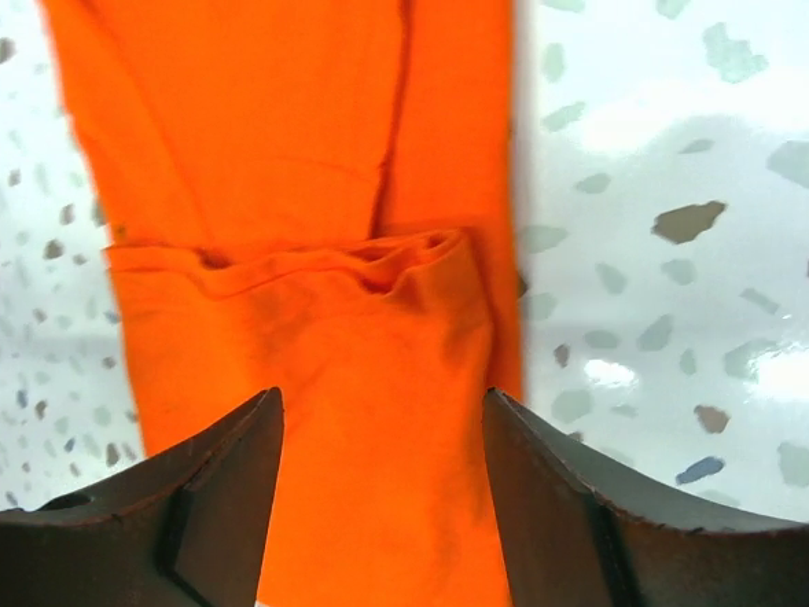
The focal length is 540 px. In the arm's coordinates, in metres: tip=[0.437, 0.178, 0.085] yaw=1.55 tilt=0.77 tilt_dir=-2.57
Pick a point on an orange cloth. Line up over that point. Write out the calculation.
Orange cloth: pixel (297, 158)
Spot straight below the gripper: (458, 351)
Gap right in the image ~ -0.065 m
Gap up in the image ~ 0.070 m
Image right, in the arm's axes = (cos(yaw), sin(yaw)) = (cos(1.55), sin(1.55)) = (0.021, 1.000)
Image up, in the arm's axes = (-sin(yaw), cos(yaw)) = (-1.000, 0.021)
Move = gap right * image right + gap up * image up = -0.065 * (0.021, 1.000) + 0.070 * (-1.000, 0.021) = (-0.071, -0.064) m
Target = tip + move = (0.437, 0.178) + (-0.071, -0.064) = (0.366, 0.114) m
Length of the move = sqrt((-0.071)**2 + (-0.064)**2) = 0.096 m
Lined up to begin with (within 0.02 m)? 0.096 >= 0.02, so no
